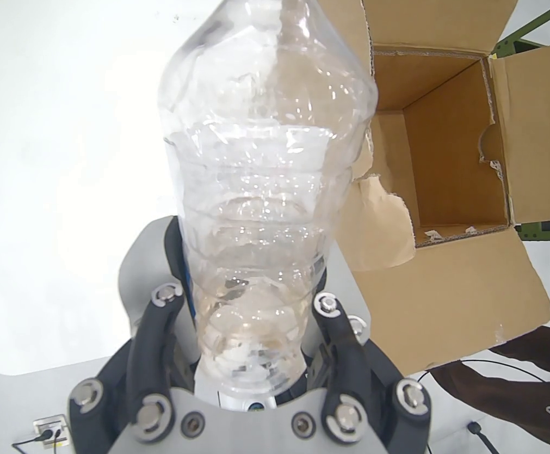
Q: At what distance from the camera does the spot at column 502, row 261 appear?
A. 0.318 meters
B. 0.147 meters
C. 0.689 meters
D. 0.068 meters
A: A
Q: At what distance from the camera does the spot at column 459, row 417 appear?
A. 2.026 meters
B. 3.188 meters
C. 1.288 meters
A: C
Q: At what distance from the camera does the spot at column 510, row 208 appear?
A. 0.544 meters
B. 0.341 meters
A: B
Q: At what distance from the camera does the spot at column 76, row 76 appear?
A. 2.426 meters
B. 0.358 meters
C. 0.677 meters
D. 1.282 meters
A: B
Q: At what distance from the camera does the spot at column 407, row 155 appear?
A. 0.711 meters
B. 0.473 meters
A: B
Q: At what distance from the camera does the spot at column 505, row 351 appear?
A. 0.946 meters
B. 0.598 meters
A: A
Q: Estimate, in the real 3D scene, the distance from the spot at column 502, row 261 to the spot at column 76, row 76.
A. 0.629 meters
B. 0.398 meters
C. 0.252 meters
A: A
